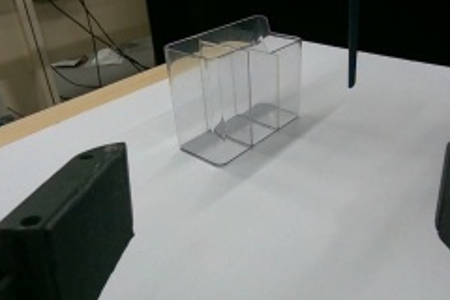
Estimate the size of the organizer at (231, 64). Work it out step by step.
Physical size ≈ 12.2 cm
Edge pixels: (229, 26), (249, 146)
Apparent size = √((249 - 229)² + (146 - 26)²) = 122 px
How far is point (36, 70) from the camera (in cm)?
162.7
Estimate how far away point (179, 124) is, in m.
0.378
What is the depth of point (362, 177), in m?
0.350
